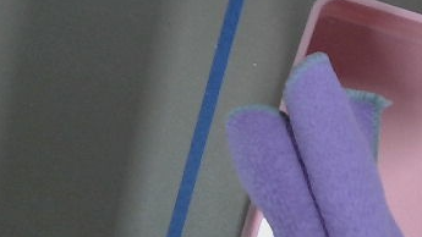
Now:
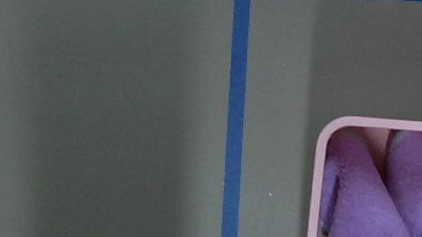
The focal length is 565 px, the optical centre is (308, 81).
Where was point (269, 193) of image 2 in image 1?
[254, 65]
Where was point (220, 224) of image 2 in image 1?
[206, 82]
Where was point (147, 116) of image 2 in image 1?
out of view
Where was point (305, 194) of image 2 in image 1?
[285, 73]
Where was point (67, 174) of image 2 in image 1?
[80, 9]
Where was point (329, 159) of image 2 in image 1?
[314, 41]
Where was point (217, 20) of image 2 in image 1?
out of view
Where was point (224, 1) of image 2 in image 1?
out of view
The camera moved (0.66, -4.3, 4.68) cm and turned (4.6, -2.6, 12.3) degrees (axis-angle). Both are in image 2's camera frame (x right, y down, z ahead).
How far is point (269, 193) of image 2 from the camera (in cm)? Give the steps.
In image 1: (254, 65)
Lens distortion: small
Corrected for the turn = (254, 65) rotated by (-4.6, 2.6, -12.3) degrees = (282, 119)
Disparity in y = 119 - 193 = -74 px
Pixels from centre = 119 - 81 = 38 px
Depth = (focal length * move down - pixels from centre * move ahead) / disparity = (565 * (-4.3) - 38 * 4.68) / (-74) = (-2429.5 - 177.84) / (-74) = -2607.34 / (-74) = 35.2 cm
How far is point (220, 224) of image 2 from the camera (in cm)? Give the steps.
In image 1: (206, 82)
Lens distortion: small
Corrected for the turn = (206, 82) rotated by (-4.6, 2.6, -12.3) degrees = (239, 146)
Disparity in y = 146 - 224 = -78 px
Pixels from centre = 146 - 81 = 65 px
Depth = (focal length * move down - pixels from centre * move ahead) / disparity = (565 * (-4.3) - 65 * 4.68) / (-78) = (-2429.5 - 304.2) / (-78) = -2733.7 / (-78) = 35.0 cm
